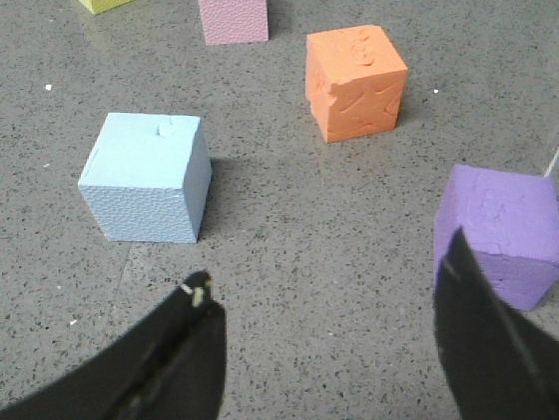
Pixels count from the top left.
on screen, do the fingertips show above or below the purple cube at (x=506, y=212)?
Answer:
below
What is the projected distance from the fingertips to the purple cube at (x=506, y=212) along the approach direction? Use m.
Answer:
0.153 m
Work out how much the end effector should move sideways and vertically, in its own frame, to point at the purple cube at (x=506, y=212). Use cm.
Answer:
10.2 cm right and 4.9 cm down
